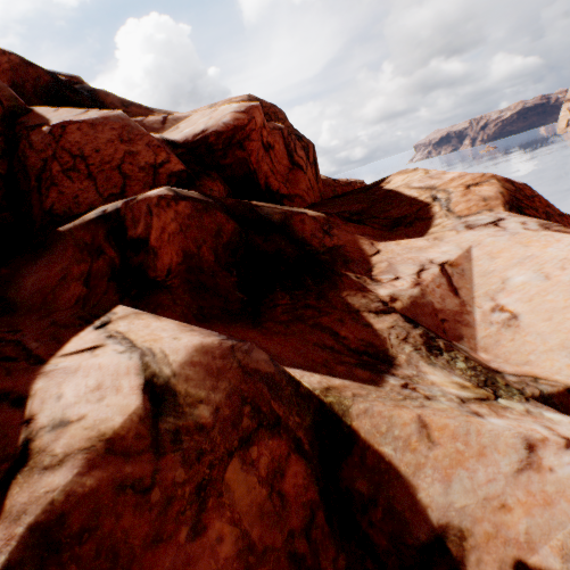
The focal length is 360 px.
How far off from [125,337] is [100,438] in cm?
204

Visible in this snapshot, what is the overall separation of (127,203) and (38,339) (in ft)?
12.0

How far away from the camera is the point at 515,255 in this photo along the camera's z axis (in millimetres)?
10466

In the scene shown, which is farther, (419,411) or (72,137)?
(72,137)

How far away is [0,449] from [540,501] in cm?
640

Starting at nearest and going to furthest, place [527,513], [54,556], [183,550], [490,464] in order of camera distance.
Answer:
[54,556] < [183,550] < [527,513] < [490,464]

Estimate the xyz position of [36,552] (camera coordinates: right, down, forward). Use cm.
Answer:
(-216, 231, 325)

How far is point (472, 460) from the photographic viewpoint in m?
5.23

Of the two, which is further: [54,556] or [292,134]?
[292,134]

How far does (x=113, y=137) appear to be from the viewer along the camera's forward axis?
12.2 m

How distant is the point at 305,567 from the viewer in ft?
14.3

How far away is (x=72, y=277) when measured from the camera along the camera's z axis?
8202 mm

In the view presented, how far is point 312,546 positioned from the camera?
14.9 feet

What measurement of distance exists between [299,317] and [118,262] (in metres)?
4.52

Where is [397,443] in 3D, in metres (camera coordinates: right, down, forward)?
(1.62, 2.26, 5.49)

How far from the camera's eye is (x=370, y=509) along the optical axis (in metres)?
5.08

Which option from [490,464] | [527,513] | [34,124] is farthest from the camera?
[34,124]

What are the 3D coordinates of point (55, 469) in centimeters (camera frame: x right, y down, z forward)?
(-235, 187, 378)

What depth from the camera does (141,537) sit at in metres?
3.72

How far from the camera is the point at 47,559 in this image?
3264 mm

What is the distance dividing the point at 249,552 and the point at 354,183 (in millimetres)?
28678

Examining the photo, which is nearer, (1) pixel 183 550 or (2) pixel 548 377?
(1) pixel 183 550

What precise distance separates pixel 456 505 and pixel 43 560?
4.62m
